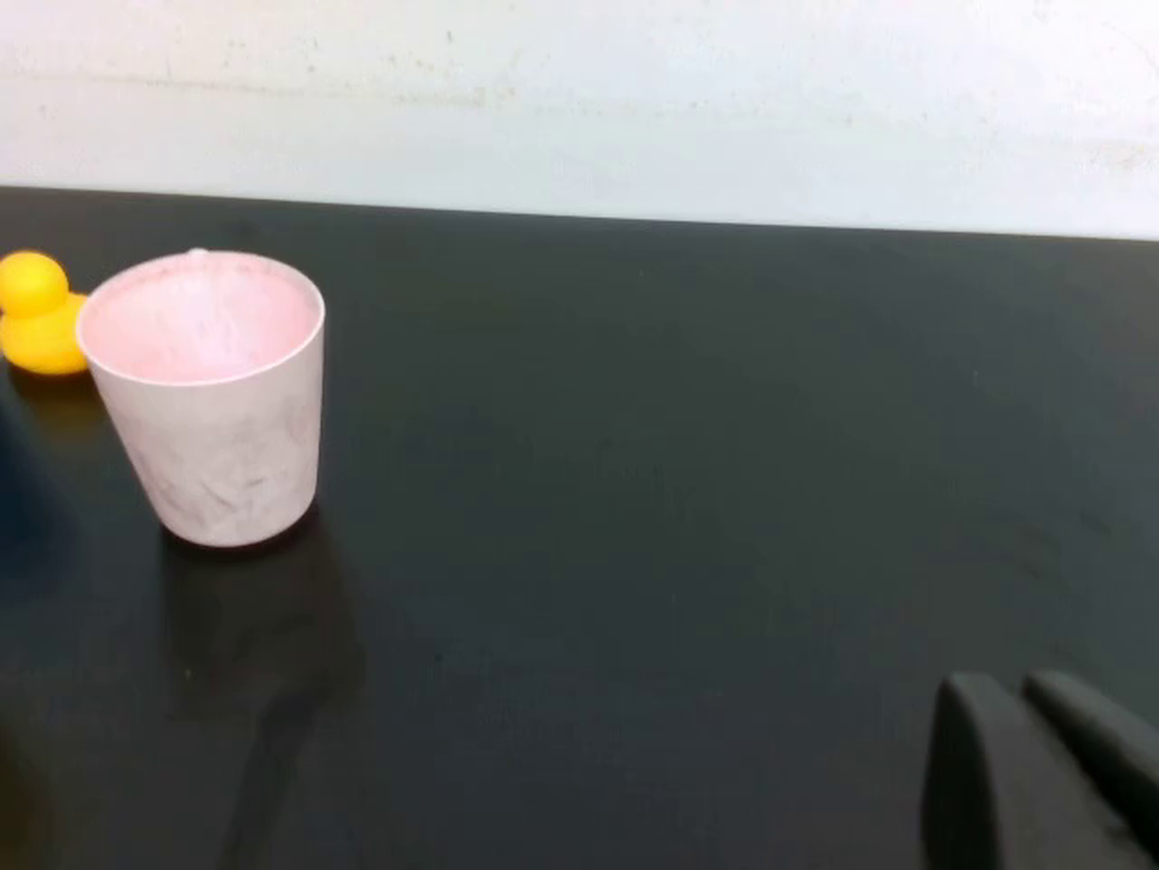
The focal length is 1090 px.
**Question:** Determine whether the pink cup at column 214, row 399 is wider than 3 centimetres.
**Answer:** Yes.

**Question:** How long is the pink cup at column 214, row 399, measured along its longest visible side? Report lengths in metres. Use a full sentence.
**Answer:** In the real world, the longest dimension of the pink cup at column 214, row 399 is about 0.112 metres.

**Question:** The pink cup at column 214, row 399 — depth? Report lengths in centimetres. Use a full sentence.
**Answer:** Measured from the camera, the pink cup at column 214, row 399 is 37.0 centimetres away.

